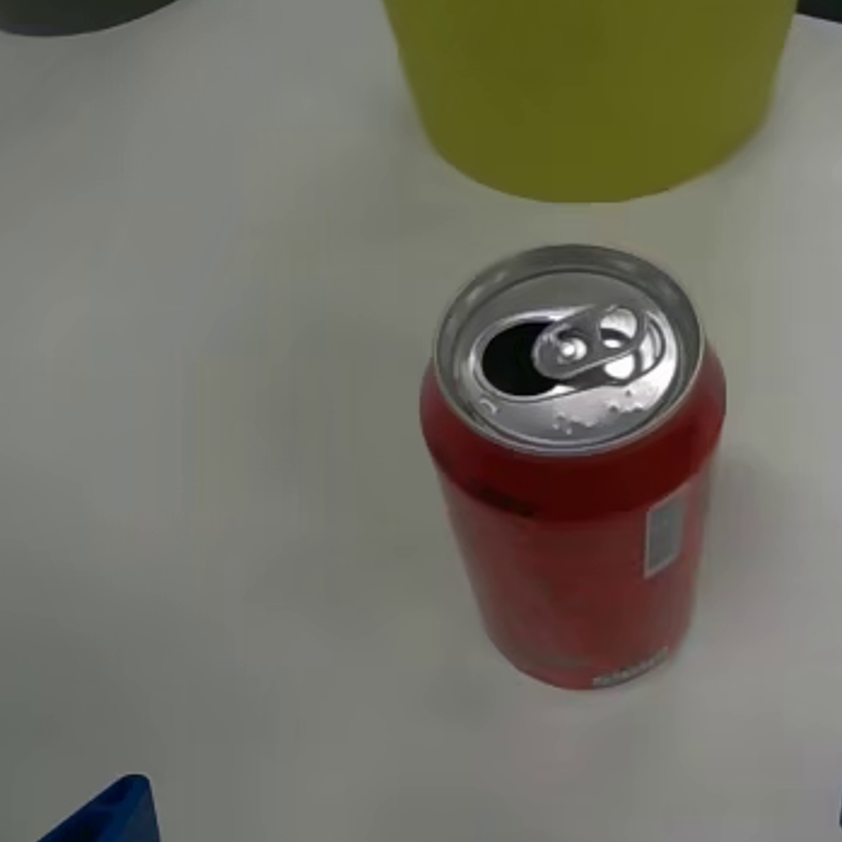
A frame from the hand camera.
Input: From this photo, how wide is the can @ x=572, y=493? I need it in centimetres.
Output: about 5.5 centimetres
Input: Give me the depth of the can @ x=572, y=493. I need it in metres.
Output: about 0.182 metres
